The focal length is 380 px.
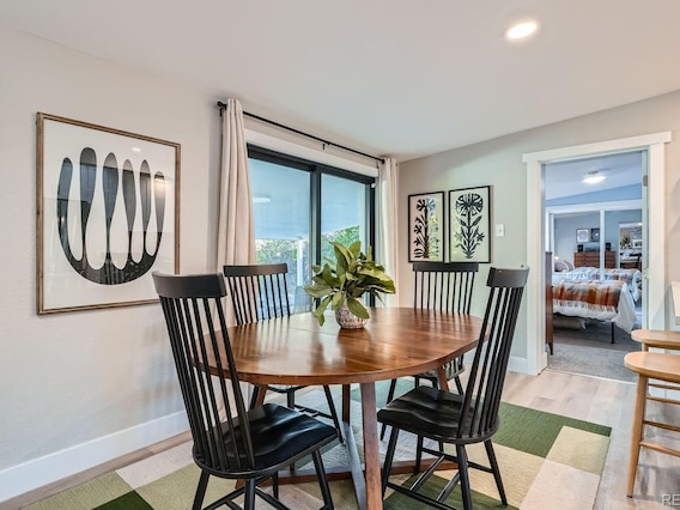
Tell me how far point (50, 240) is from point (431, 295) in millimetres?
3114

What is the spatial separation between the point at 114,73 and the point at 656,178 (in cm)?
377

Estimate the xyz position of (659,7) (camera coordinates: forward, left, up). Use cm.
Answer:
(175, -155, 120)

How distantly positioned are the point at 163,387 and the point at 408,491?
167cm

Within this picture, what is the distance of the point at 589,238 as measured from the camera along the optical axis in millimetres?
7930

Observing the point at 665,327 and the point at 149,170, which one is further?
the point at 665,327

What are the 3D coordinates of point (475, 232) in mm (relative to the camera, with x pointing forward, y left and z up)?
(3758, -1387, 224)

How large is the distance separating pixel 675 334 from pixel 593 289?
2.59 metres

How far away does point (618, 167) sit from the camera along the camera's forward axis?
5488 mm

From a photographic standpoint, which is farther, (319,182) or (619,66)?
(319,182)

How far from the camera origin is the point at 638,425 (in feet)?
5.50

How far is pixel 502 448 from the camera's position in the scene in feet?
7.02

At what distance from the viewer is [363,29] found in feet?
6.29

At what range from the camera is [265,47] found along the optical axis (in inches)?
81.6

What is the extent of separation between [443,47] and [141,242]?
2.08 meters

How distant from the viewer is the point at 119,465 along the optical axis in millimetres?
2098

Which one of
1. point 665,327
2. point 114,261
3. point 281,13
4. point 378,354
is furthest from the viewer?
point 665,327

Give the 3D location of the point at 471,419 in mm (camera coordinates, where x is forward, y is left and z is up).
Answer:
(1429, -508, -636)

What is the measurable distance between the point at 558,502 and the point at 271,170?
289 centimetres

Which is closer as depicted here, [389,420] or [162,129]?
[389,420]

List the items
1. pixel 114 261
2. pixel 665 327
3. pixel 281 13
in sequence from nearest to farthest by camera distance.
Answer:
pixel 281 13
pixel 114 261
pixel 665 327

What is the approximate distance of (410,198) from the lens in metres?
4.31

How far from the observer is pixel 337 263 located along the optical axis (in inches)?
71.1
